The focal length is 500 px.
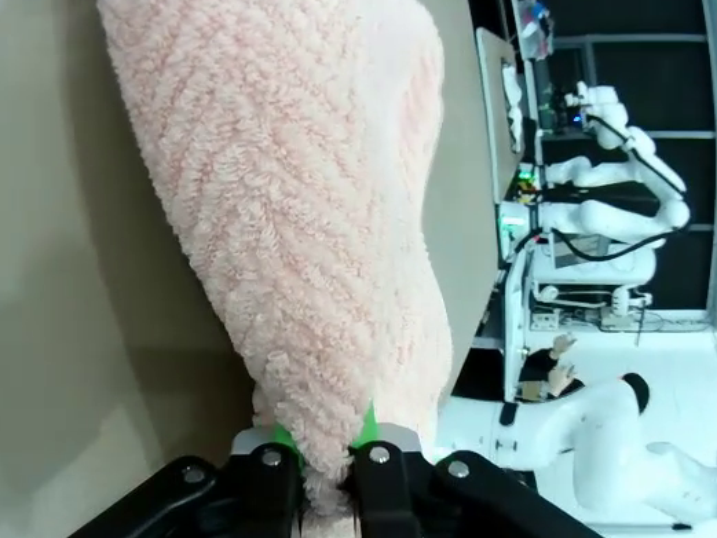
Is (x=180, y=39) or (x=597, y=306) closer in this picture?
(x=180, y=39)

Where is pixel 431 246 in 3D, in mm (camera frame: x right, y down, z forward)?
(68, -20, 464)

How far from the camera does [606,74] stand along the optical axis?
3686mm

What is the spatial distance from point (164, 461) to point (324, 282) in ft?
0.331

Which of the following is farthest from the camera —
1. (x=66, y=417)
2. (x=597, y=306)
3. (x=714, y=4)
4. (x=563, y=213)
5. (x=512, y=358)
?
(x=597, y=306)

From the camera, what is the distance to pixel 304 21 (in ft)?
0.350

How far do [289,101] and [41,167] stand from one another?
0.073 metres

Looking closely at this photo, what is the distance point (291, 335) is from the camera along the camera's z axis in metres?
0.112

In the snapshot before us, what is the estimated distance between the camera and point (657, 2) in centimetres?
325.9

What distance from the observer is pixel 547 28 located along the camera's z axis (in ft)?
10.726

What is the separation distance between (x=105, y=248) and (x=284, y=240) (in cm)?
6.7

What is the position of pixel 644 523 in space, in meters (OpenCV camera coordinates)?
(1.459, 1.277, 1.999)

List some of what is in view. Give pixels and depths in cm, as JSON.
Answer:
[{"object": "towel", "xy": [291, 171], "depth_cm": 10.8}]

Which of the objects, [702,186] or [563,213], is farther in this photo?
[702,186]

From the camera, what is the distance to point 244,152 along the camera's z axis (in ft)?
0.347

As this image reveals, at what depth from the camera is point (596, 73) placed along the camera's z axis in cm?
371.2

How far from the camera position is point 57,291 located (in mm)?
122

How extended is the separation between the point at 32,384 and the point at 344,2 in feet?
0.429
